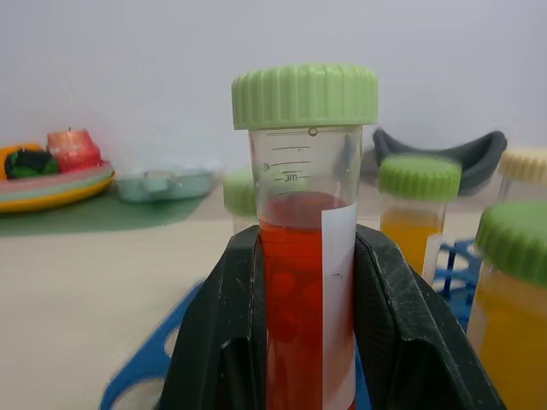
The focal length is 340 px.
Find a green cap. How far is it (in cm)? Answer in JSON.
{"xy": [302, 94], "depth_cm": 7.0}
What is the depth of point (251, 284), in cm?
6.8
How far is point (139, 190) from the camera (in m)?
0.466
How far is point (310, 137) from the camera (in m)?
0.075
